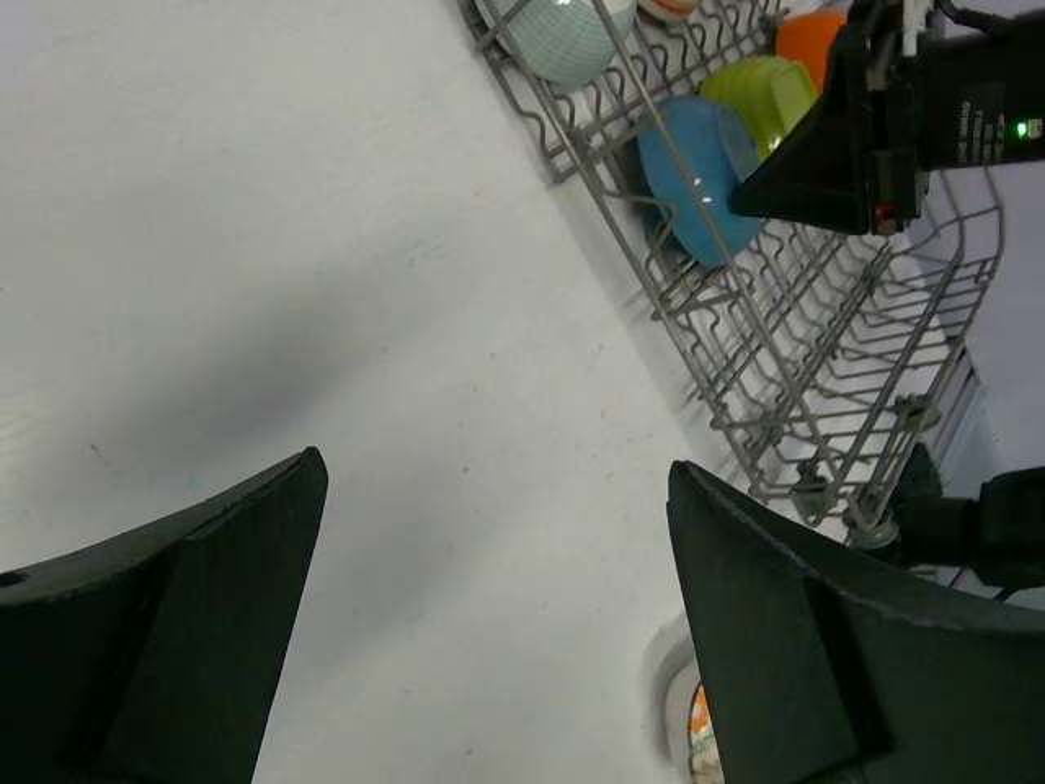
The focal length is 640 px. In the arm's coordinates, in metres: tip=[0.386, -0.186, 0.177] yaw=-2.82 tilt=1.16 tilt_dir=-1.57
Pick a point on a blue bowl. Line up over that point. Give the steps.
Blue bowl: pixel (709, 134)
Where the gripper would land: (293, 487)
Offset right in the picture ≈ 0.221 m
Offset up in the picture ≈ 0.223 m
Picture right, in the arm's axes = (cos(yaw), sin(yaw)) = (cos(-2.82), sin(-2.82)) = (-0.949, -0.316)
Picture up, in the arm's axes = (-sin(yaw), cos(yaw)) = (0.316, -0.949)
Move = offset right · picture right + offset up · picture up = 0.221 · (-0.949, -0.316) + 0.223 · (0.316, -0.949) = (-0.139, -0.281) m
New position = tip + move = (0.386, -0.186) + (-0.139, -0.281) = (0.247, -0.467) m
Distance to move = √((-0.139)² + (-0.281)²) = 0.313 m
Lined up before the move (within 0.02 m)? 0.313 ≥ 0.02, so no
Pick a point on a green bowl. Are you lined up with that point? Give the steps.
Green bowl: pixel (771, 90)
Where the gripper would land: (293, 487)
Offset right in the picture ≈ 0.294 m
Offset up in the picture ≈ 0.286 m
Picture right, in the arm's axes = (cos(yaw), sin(yaw)) = (cos(-2.82), sin(-2.82)) = (-0.949, -0.316)
Picture up, in the arm's axes = (-sin(yaw), cos(yaw)) = (0.316, -0.949)
Move = offset right · picture right + offset up · picture up = 0.294 · (-0.949, -0.316) + 0.286 · (0.316, -0.949) = (-0.189, -0.364) m
New position = tip + move = (0.386, -0.186) + (-0.189, -0.364) = (0.197, -0.550) m
Distance to move = √((-0.189)² + (-0.364)²) = 0.410 m
Lined up (within 0.02 m)? 0.410 ≥ 0.02, so no
